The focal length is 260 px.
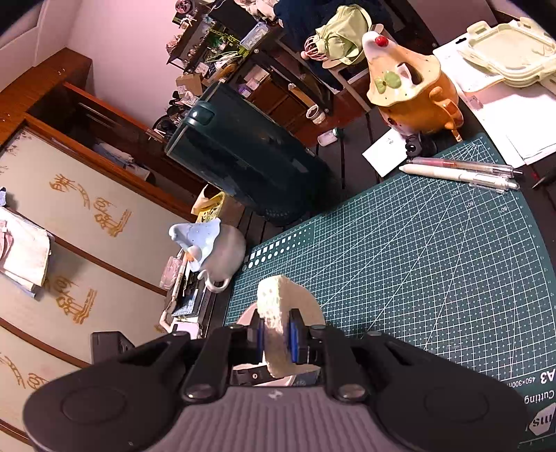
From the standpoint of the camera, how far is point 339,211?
338mm

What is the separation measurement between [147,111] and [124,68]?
0.566 metres

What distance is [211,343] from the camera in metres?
0.079

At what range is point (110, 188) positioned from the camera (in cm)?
167.4

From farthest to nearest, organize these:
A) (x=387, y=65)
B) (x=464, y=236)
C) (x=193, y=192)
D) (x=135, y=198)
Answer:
(x=193, y=192)
(x=135, y=198)
(x=387, y=65)
(x=464, y=236)

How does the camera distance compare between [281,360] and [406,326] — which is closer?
[281,360]

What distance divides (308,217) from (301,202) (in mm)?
26

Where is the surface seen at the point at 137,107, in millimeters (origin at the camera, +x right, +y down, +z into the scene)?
(-1415, -1497, 2052)

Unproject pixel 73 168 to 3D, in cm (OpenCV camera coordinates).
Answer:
(-157.8, -66.7, 146.9)

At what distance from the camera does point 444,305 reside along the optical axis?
0.177 m

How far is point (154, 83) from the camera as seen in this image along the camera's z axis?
185.4 cm

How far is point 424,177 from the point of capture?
244mm

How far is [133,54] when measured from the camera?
1.602 meters

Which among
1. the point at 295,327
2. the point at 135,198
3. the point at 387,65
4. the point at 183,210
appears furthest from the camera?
the point at 183,210

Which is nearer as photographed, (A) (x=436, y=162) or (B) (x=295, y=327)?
(B) (x=295, y=327)

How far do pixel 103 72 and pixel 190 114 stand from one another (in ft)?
9.231

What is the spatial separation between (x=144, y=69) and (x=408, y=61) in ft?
8.458

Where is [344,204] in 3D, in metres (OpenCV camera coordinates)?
(0.092, -0.067, 0.335)

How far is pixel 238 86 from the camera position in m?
1.696

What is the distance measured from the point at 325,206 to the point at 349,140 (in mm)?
138

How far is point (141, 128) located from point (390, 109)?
242.9cm

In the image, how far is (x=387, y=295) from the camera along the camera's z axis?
228mm

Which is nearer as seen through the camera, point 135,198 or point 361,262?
point 361,262
